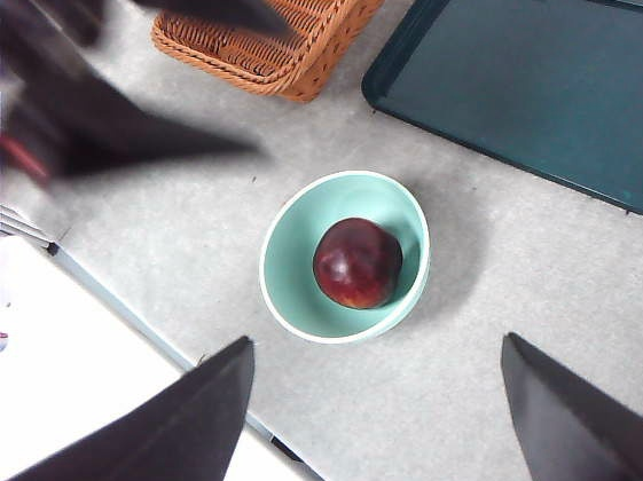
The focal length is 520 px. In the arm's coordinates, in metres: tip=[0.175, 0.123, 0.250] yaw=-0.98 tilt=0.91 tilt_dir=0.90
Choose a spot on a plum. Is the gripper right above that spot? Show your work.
Plum: pixel (358, 261)
Where the gripper would land: (512, 439)
Gap right in the image ~ -0.077 m
Gap up in the image ~ 0.103 m
Image right, in the arm's axes = (cos(yaw), sin(yaw)) = (cos(-0.98), sin(-0.98)) = (0.557, -0.830)
Image up, in the arm's axes = (-sin(yaw), cos(yaw)) = (0.830, 0.557)
Move = gap right * image right + gap up * image up = -0.077 * (0.557, -0.830) + 0.103 * (0.830, 0.557) = (0.043, 0.121) m
Goal = tip + move = (0.175, 0.123) + (0.043, 0.121) = (0.218, 0.244) m
Distance to move = sqrt(0.043**2 + 0.121**2) = 0.128 m
Lined up (within 0.02 m)? 0.128 >= 0.02, so no
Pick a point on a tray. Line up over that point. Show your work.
Tray: pixel (562, 81)
Where the gripper would land: (512, 439)
Gap right in the image ~ 0.067 m
Gap up in the image ~ 0.247 m
Image right, in the arm's axes = (cos(yaw), sin(yaw)) = (cos(-0.98), sin(-0.98)) = (0.557, -0.830)
Image up, in the arm's axes = (-sin(yaw), cos(yaw)) = (0.830, 0.557)
Move = gap right * image right + gap up * image up = 0.067 * (0.557, -0.830) + 0.247 * (0.830, 0.557) = (0.242, 0.082) m
Goal = tip + move = (0.175, 0.123) + (0.242, 0.082) = (0.417, 0.205) m
Distance to move = sqrt(0.242**2 + 0.082**2) = 0.256 m
Lined up to begin with (within 0.02 m)? 0.256 >= 0.02, so no
